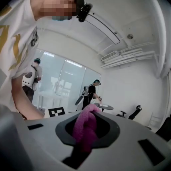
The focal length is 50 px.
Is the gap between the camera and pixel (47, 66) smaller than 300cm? Yes.
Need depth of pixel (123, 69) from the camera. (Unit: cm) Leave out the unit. 200.2
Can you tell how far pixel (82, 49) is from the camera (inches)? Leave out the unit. 93.5
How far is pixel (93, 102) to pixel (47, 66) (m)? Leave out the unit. 2.821
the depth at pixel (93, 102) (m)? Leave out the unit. 2.704
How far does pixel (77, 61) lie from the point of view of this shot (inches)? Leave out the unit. 90.7
